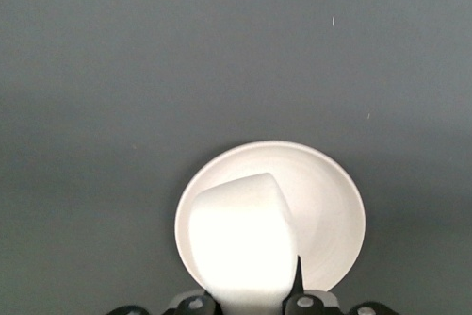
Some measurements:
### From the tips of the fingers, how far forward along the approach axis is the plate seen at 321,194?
9.0 inches

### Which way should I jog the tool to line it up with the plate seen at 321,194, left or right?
Right

